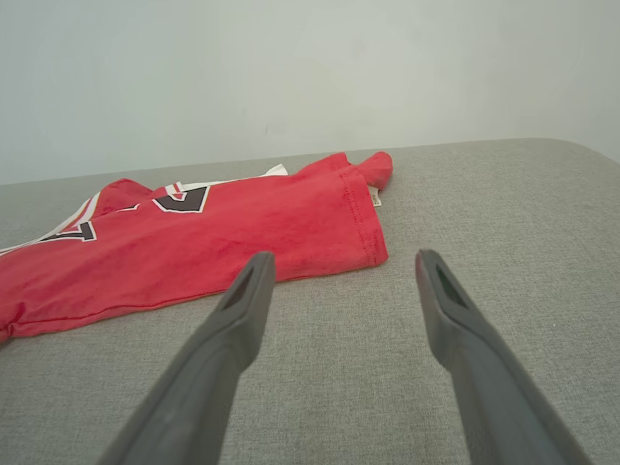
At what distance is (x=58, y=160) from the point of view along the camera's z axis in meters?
0.757

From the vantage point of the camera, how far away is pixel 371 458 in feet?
0.548

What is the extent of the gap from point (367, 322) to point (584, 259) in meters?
0.177

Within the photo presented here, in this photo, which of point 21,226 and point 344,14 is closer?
point 21,226

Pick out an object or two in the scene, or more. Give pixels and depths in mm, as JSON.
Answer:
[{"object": "garment", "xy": [220, 238], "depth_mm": 277}]

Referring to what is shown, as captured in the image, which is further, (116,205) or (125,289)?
(116,205)

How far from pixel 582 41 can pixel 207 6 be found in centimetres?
62.7

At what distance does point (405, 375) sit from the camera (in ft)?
0.638

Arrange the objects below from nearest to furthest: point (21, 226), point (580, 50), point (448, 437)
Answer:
point (448, 437) → point (21, 226) → point (580, 50)

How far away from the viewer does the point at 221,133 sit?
2.288 ft

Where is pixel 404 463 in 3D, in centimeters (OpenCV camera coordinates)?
(4.6, 11.5, 16.2)

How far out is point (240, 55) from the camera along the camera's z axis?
628 millimetres

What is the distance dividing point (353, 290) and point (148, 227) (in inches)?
7.12

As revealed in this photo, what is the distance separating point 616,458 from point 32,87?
36.23 inches

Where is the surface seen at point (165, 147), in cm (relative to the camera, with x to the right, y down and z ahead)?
(-27.2, -16.2, 72.2)

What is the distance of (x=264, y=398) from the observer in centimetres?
20.0

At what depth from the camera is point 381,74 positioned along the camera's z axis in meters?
0.616

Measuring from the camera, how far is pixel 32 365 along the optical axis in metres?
0.243
